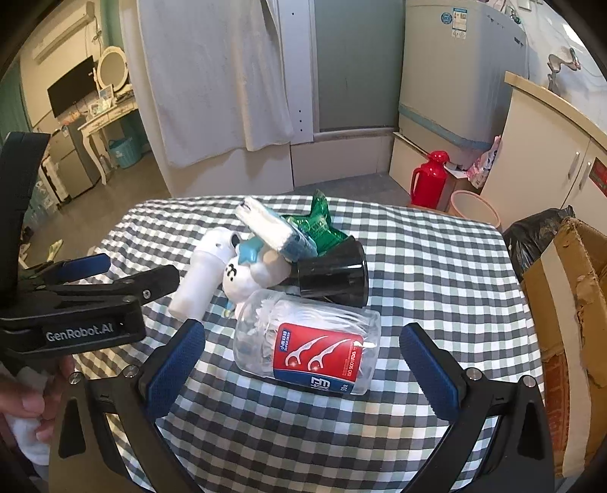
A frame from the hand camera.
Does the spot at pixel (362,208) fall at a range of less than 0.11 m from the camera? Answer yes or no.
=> no
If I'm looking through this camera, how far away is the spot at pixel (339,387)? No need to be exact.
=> 0.12 m
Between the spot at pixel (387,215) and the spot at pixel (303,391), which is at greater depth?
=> the spot at pixel (387,215)
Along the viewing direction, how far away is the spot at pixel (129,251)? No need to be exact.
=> 0.26 m
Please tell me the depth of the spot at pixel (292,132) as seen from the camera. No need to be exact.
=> 0.94 m
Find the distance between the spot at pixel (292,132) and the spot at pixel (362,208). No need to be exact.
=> 0.83 m
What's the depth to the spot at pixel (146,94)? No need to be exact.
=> 0.58 m
